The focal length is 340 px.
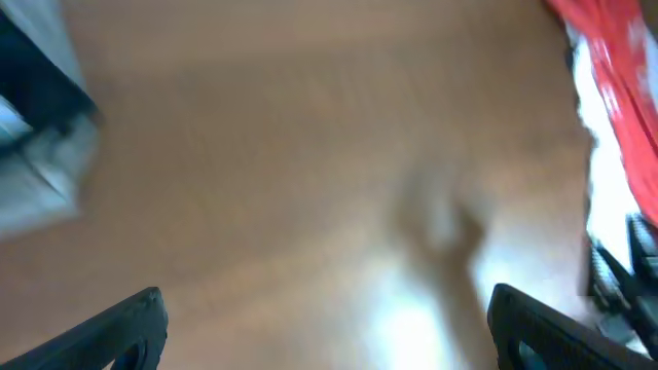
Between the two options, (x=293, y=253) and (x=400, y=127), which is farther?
(x=400, y=127)

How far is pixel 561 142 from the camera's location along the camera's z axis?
25.89 inches

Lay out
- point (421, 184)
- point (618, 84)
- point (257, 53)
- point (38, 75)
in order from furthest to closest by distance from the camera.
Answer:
point (618, 84) → point (421, 184) → point (257, 53) → point (38, 75)

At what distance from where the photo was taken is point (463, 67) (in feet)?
1.98

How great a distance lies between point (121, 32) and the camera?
0.42 m

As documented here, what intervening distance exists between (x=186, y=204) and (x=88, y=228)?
108 mm

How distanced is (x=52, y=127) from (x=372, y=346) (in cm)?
47.3

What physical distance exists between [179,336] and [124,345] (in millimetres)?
373

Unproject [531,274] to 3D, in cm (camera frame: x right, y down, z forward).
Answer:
(35.3, 15.7, 58.3)

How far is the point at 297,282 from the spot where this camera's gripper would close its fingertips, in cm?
37.0

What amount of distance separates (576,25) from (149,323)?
0.90 metres

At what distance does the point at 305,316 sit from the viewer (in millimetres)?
446

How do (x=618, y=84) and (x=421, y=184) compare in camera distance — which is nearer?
(x=421, y=184)

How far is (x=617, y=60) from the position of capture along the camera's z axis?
0.71m

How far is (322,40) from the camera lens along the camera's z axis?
51.7cm

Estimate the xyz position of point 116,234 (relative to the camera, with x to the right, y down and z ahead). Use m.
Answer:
(-0.251, 0.058, 0.389)

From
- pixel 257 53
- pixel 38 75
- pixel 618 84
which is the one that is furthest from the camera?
pixel 618 84

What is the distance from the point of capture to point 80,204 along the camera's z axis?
38.2cm

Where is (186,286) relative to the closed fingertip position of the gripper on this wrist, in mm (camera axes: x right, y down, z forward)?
(-174, 89, 310)

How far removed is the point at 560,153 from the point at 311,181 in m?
0.52

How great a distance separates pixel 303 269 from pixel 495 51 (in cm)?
54.3

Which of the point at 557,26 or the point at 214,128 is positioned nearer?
the point at 214,128

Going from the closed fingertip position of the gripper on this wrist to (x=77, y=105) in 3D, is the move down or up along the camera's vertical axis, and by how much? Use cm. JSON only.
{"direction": "up", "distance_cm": 12.2}

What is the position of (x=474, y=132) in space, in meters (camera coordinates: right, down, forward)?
(0.255, -0.095, 0.588)

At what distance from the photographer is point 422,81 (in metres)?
0.57

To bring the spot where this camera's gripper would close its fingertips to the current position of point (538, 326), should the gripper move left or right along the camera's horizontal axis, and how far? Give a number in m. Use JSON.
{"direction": "right", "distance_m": 0.047}

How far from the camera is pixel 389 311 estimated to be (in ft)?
1.59
